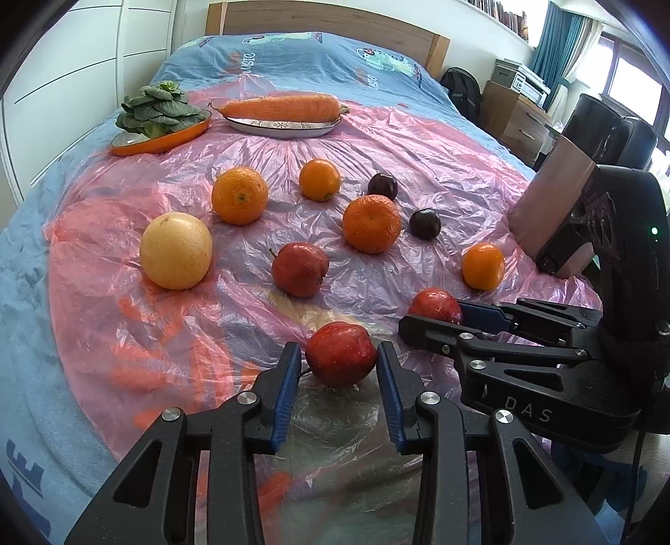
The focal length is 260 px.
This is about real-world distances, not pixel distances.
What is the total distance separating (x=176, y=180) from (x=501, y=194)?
0.41 meters

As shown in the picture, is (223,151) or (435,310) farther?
(223,151)

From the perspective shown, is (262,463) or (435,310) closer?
(262,463)

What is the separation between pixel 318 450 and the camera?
0.10m

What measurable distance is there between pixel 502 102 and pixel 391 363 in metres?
2.05

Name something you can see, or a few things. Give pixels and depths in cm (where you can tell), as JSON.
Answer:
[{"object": "red apple", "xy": [340, 353], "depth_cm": 10.7}, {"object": "white plate", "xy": [260, 126], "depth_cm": 27.8}, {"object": "pale yellow round fruit", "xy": [176, 250], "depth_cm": 12.8}, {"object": "pink plastic sheet", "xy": [419, 138]}, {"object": "orange dish", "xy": [138, 147], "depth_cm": 22.4}, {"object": "carrot", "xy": [279, 108], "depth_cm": 30.1}]

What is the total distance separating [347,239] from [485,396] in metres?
0.14

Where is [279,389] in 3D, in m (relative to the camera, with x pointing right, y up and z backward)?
(-0.020, -0.037, -0.083)

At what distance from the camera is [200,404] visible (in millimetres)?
98

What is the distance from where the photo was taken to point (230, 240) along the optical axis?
0.17 meters

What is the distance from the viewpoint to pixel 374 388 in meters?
0.12

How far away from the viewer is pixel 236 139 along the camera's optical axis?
0.851 feet

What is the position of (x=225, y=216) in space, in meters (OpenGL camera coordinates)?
(-0.081, 0.049, -0.172)

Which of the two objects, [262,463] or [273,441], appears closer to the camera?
[273,441]

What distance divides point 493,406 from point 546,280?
0.22 m

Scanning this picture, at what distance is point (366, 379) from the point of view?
0.13 m

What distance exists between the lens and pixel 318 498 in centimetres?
8.5

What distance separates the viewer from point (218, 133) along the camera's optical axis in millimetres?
287
